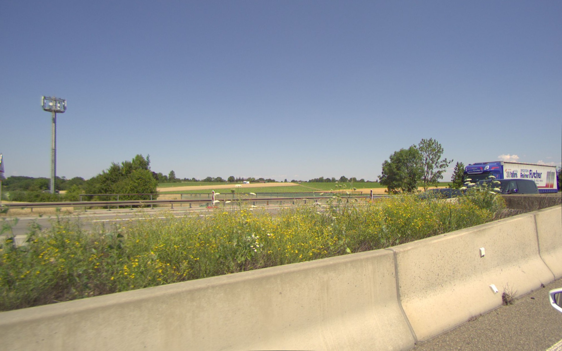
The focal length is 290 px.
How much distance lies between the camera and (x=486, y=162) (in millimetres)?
27607

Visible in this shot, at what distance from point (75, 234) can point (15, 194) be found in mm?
82318

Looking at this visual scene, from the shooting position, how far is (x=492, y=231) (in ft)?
13.0

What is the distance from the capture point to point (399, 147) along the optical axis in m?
39.8

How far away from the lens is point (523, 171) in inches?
1238

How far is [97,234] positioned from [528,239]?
10.6m

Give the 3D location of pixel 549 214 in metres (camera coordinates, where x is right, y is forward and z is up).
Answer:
(4.80, 5.19, -0.65)

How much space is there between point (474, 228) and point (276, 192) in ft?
76.9

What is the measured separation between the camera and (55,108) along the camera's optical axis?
69.9 meters

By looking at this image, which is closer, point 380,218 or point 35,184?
point 380,218

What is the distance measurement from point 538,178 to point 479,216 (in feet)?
127

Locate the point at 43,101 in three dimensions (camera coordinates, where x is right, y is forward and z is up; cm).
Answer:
(-5727, 6883, 1737)

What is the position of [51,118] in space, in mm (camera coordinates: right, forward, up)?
(-55878, 69678, 13727)

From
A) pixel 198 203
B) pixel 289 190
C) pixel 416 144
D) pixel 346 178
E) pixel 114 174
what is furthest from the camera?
pixel 416 144

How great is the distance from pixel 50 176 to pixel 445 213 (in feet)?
286

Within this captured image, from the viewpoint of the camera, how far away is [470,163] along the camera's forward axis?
2931 cm

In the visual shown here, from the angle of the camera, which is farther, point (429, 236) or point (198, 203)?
point (198, 203)

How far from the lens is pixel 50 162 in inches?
2734

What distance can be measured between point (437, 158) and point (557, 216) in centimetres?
3993

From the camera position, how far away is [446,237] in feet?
11.1

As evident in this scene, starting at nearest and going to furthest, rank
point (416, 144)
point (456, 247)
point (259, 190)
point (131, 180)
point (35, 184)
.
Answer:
point (456, 247), point (259, 190), point (131, 180), point (416, 144), point (35, 184)

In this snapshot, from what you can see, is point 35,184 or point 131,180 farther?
point 35,184

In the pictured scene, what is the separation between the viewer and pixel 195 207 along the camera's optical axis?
2154 cm
